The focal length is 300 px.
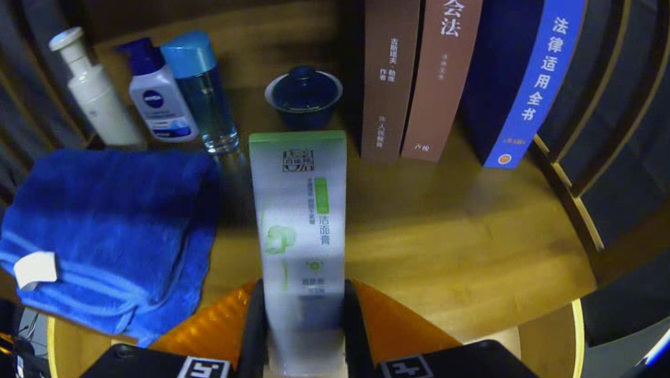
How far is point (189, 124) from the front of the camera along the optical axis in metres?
0.288

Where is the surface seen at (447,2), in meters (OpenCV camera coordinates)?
(0.072, -0.124, 0.137)

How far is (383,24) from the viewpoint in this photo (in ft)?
0.503

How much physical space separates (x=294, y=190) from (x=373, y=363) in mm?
74

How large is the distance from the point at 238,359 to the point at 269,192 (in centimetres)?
6.9

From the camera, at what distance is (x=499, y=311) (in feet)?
0.595

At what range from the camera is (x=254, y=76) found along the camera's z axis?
0.352 metres

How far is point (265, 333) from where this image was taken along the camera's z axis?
113 millimetres

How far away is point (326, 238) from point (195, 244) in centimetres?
13.8

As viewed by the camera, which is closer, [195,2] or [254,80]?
[195,2]

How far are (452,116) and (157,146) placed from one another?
31.4 centimetres

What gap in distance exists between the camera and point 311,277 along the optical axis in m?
0.119

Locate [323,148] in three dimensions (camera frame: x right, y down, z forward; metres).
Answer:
(-0.004, -0.016, 0.106)

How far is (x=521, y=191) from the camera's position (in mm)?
246

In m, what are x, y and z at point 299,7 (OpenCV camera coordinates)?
(-0.035, -0.230, 0.277)

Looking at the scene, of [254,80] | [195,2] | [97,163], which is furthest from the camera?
[254,80]

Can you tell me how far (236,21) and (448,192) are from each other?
0.308 meters

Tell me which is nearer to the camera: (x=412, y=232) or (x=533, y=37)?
(x=533, y=37)

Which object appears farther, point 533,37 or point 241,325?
point 533,37

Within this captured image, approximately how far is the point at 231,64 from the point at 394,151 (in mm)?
243

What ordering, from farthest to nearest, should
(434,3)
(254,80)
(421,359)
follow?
(254,80) → (434,3) → (421,359)

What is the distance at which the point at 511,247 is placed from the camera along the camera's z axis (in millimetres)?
213

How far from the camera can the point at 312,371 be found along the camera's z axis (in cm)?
12.0
